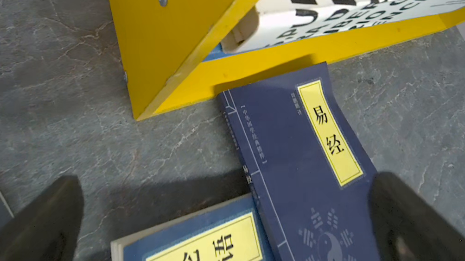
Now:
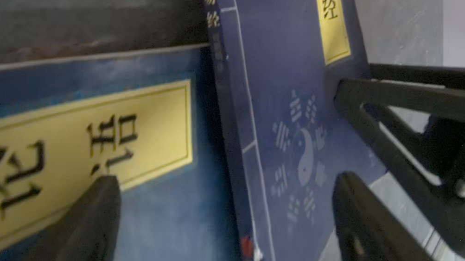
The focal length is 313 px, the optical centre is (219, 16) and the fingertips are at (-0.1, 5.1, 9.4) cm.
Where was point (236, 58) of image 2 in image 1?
[264, 196]
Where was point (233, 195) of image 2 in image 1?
out of view
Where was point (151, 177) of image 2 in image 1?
out of view
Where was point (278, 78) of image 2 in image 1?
[299, 202]
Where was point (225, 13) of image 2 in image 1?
[253, 175]
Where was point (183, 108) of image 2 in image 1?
[252, 228]
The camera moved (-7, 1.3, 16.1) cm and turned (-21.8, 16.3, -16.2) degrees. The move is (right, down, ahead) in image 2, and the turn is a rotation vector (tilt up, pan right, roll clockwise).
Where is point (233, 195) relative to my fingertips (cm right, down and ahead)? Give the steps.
Same point in image 1: out of view, so can't triangulate
Depth by eye ≈ 12.1 cm
Right of the camera ≈ 0.6 cm
Down from the camera ≈ 6.5 cm
Offset = (right, down, depth) - fingertips = (0.6, 6.5, 12.1) - (-0.1, 5.1, 9.4) = (0.7, 1.4, 2.7) cm
Is that point where the fingertips would close? no
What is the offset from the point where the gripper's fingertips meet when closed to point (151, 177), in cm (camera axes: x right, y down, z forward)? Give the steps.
Same point in image 1: out of view, so can't triangulate
Depth by eye ≈ 10.4 cm
Right of the camera ≈ -2.3 cm
Down from the camera ≈ 5.0 cm
Offset = (right, down, depth) - fingertips = (-2.3, 5.0, 10.4) - (-0.1, 5.1, 9.4) = (-2.2, -0.1, 1.0) cm
Is that point where the fingertips would close? maybe
